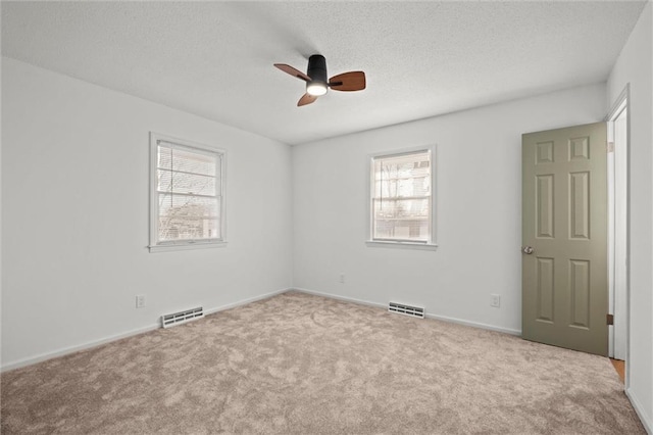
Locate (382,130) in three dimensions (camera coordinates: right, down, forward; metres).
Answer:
(0.79, -1.24, 4.39)

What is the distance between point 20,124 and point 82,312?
1.77m

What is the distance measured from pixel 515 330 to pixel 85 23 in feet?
15.3

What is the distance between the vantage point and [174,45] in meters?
2.35

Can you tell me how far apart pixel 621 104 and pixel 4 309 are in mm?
5306

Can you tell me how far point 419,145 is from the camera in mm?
4047

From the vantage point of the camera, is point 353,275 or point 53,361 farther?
point 353,275

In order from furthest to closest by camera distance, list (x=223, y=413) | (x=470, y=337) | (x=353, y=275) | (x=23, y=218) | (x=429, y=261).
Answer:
(x=353, y=275), (x=429, y=261), (x=470, y=337), (x=23, y=218), (x=223, y=413)

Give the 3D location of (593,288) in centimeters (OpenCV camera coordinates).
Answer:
(246, 65, 283)

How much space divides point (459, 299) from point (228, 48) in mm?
3570

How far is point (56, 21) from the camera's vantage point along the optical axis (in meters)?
2.09

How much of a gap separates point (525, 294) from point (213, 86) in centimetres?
383

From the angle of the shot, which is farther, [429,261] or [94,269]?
[429,261]

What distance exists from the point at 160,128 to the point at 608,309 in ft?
16.2

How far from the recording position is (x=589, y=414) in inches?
77.9

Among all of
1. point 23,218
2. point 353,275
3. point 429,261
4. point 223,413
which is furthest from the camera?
point 353,275

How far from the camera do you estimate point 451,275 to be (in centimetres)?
379

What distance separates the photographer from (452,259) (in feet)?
12.4

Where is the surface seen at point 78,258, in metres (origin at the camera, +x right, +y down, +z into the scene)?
(-2.38, 0.40, 2.95)

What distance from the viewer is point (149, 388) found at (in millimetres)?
2270

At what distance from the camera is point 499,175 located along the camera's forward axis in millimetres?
3463

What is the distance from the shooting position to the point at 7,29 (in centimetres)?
217

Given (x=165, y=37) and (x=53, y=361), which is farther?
(x=53, y=361)
